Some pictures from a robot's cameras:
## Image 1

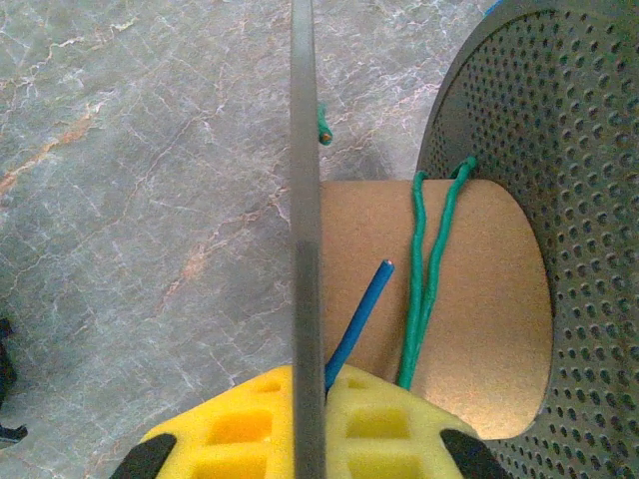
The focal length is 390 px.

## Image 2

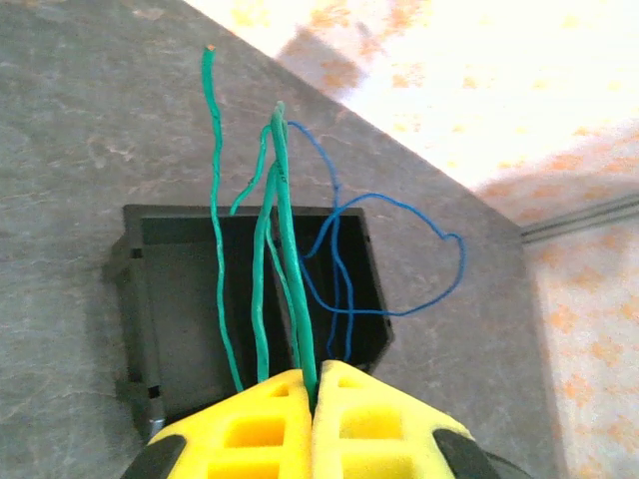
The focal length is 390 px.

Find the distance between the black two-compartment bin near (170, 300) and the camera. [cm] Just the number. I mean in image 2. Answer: 34.0
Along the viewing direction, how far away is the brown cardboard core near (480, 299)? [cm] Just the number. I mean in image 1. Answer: 12.2
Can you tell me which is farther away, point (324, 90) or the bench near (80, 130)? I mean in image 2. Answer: point (324, 90)
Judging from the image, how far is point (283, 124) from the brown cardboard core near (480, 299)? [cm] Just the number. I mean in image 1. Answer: 15.8
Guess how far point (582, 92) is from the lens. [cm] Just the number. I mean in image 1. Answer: 9.8
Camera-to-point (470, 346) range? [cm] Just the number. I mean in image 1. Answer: 12.0
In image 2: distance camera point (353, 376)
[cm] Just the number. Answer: 8.2
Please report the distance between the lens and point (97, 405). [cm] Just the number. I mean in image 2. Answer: 28.8
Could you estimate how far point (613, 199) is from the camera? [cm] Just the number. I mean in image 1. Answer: 9.2
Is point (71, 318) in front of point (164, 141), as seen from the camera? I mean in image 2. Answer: Yes.
